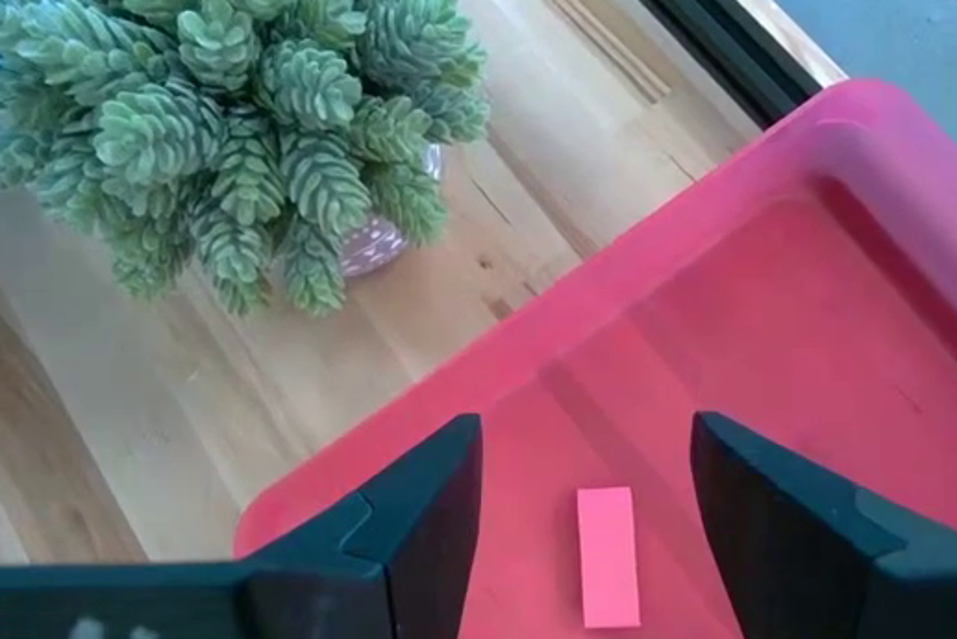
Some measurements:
For the pink bin at pixel x=896, y=241 to get to the pink eraser, it must be dragged across the image to the left.
best vertical move in the frame to get closer to the pink eraser: down
the on-screen vertical direction for getting the pink eraser to the pink bin at pixel x=896, y=241 is up
